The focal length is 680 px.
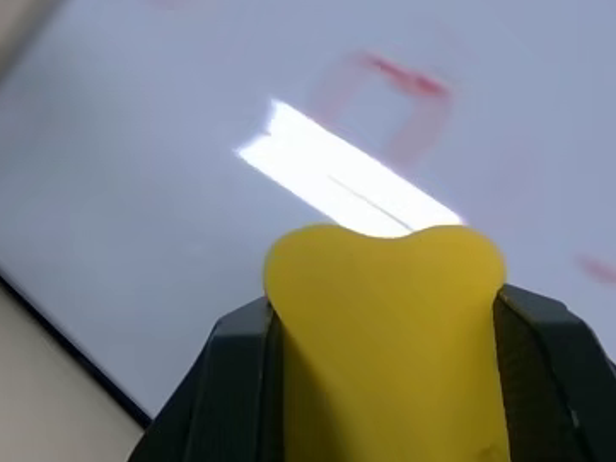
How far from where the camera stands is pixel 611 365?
7.4 cm

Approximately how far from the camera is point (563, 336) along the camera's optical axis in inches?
3.10

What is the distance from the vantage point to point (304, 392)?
3.52 inches

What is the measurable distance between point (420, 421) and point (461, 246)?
28 mm

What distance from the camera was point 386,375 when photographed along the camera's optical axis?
0.297 feet

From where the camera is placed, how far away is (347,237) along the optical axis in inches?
3.96

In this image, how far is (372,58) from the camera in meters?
0.199

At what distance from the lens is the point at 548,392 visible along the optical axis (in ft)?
0.236

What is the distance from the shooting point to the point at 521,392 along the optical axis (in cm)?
8.3

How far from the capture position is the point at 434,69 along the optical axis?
0.193 meters

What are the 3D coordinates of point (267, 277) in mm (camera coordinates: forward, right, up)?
(99, -6, -7)

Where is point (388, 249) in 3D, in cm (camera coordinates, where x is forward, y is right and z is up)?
(10.0, 1.2, -0.3)

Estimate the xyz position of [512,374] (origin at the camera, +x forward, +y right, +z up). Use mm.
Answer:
(86, 27, -19)
